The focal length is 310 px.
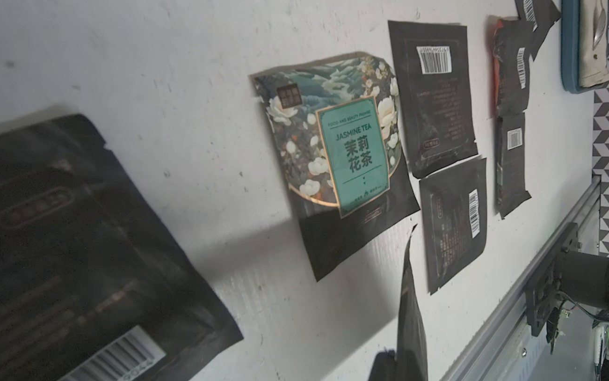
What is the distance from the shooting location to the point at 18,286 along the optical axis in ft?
0.353

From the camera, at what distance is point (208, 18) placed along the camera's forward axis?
0.127 metres

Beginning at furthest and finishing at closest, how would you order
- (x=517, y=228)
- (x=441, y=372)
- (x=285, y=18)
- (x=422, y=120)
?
1. (x=517, y=228)
2. (x=441, y=372)
3. (x=422, y=120)
4. (x=285, y=18)

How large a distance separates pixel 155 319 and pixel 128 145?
0.057m

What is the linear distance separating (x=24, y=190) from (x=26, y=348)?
0.042 meters

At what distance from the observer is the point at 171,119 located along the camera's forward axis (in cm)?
12.4

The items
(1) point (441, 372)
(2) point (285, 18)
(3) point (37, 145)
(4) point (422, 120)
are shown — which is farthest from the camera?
(1) point (441, 372)

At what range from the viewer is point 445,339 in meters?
0.248

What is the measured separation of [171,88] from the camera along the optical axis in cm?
12.3

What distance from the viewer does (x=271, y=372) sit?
15.9 cm

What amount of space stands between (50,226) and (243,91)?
0.073 metres

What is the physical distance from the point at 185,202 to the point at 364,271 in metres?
0.106

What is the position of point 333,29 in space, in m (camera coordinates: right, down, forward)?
(0.016, -0.078, 0.158)

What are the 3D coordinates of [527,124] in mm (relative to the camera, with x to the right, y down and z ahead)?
(256, -71, 312)

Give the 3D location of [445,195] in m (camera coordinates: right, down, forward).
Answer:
(0.109, 0.004, 0.226)

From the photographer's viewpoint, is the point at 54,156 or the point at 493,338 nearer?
the point at 54,156

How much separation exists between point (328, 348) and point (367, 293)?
36 mm

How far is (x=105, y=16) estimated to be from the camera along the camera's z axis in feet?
0.365

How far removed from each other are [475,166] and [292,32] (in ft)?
0.640

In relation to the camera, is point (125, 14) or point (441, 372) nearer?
point (125, 14)

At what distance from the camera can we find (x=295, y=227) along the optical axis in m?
0.158

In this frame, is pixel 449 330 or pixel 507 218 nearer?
pixel 449 330

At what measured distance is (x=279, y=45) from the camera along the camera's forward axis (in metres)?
0.143
